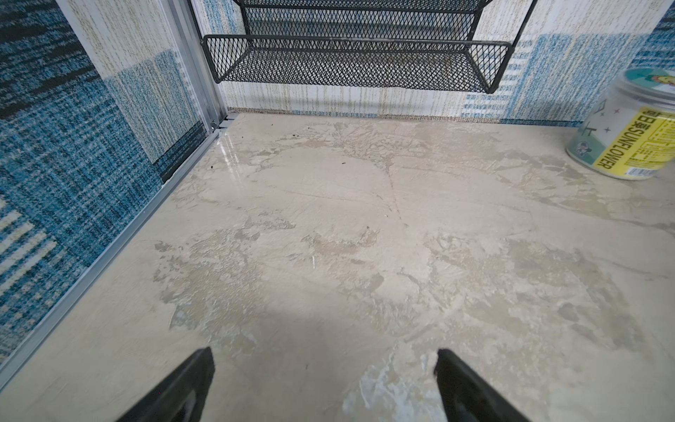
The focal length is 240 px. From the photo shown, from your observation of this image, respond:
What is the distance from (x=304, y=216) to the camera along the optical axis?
24.9 cm

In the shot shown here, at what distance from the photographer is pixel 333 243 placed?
0.735 ft

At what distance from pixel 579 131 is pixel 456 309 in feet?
0.962

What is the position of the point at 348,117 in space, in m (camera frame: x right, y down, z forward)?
(0.040, -0.134, 0.394)

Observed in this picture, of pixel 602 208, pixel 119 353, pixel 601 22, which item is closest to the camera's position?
pixel 119 353

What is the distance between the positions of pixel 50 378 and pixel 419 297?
26.3 cm

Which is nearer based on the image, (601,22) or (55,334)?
(55,334)

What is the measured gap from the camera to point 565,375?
0.149m

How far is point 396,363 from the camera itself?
0.514 ft

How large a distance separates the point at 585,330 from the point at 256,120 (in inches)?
17.07

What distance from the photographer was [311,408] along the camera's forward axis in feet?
0.468

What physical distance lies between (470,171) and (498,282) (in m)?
0.142

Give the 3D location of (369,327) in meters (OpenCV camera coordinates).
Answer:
(0.033, 0.084, 0.172)

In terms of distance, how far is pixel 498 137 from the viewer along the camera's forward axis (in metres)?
0.337

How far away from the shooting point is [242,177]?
297 millimetres

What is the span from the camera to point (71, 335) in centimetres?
17.6
